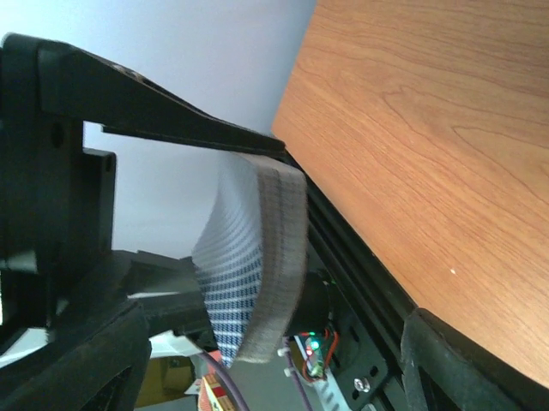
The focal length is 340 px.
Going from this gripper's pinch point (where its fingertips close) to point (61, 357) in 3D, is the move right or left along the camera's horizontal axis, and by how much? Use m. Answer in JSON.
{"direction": "left", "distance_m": 0.039}

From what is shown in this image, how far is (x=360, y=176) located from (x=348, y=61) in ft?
0.427

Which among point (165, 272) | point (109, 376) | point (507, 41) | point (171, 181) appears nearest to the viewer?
point (109, 376)

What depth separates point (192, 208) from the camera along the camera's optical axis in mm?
608

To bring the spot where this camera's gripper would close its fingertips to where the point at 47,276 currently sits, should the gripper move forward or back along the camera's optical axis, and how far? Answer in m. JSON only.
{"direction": "forward", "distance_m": 0.018}

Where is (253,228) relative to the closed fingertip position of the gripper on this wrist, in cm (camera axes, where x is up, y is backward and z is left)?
(2.7, 0.1, 0.7)

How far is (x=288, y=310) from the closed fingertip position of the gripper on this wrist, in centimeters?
0.5

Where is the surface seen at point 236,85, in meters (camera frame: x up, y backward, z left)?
(0.178, -0.499, 0.058)

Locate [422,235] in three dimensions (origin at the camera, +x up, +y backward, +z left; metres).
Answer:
(-0.023, -0.255, -0.112)

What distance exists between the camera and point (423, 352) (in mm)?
80

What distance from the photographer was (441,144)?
0.812 ft

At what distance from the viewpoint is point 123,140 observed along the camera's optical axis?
0.494 metres

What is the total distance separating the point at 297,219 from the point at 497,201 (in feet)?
0.581

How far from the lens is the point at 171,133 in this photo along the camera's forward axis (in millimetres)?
107

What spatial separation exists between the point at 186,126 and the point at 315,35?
372 millimetres

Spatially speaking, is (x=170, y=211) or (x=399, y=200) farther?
(x=170, y=211)

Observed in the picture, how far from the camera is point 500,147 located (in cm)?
21.0

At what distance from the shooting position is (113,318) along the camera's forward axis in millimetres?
76

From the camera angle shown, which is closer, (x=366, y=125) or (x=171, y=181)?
(x=366, y=125)

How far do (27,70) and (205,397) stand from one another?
62.7 centimetres

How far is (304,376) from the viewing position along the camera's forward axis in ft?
1.203

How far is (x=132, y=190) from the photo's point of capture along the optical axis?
54.8cm

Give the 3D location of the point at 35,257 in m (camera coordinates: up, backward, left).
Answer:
(-0.016, -0.103, 0.074)

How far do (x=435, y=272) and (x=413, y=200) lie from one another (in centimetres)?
5.8

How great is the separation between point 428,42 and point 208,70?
30.8cm

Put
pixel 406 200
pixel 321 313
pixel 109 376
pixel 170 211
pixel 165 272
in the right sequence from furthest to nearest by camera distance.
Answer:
1. pixel 170 211
2. pixel 321 313
3. pixel 406 200
4. pixel 165 272
5. pixel 109 376
